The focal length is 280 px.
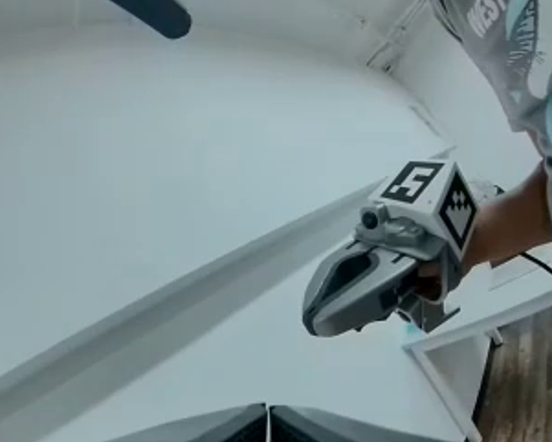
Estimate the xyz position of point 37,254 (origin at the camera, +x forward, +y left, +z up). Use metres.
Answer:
(0.498, 0.529, -0.055)

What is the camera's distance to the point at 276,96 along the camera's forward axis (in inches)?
58.07

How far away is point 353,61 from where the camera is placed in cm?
299.5

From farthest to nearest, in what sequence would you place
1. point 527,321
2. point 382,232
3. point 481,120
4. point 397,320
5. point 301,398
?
point 481,120 > point 527,321 > point 397,320 > point 301,398 > point 382,232

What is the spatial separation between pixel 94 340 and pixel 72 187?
402mm

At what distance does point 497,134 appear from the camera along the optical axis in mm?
2921

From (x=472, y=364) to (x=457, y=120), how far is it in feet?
10.54

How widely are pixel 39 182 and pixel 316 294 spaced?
76.2cm

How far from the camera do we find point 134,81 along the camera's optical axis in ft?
3.33

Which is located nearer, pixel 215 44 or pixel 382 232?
pixel 382 232

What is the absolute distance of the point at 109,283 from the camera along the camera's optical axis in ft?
1.80

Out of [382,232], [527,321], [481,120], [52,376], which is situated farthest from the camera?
[481,120]

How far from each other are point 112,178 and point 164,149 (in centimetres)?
21.2

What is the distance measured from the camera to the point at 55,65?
2.879 ft

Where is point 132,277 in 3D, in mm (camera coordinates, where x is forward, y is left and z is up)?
(585, 331, -124)

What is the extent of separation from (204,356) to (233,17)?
6.811 ft

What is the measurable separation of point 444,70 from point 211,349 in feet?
13.31

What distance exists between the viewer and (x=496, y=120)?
9.458 feet

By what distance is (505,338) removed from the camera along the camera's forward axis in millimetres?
1414

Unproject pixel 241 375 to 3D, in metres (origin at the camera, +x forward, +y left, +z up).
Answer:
(0.722, 0.102, -0.447)

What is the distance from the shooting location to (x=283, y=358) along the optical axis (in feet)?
2.67

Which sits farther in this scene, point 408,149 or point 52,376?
point 408,149

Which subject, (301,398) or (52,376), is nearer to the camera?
(52,376)
